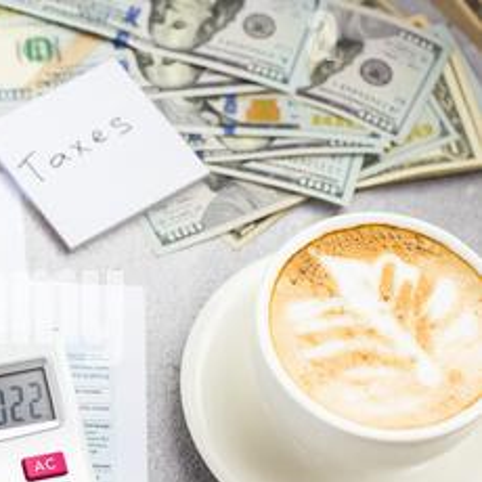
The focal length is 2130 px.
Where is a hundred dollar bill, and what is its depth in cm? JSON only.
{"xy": [263, 120], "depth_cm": 104.3}
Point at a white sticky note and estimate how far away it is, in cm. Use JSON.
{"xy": [93, 154], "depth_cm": 102.8}
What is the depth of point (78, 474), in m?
0.930
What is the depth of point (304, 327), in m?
0.912
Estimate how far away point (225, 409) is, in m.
0.961
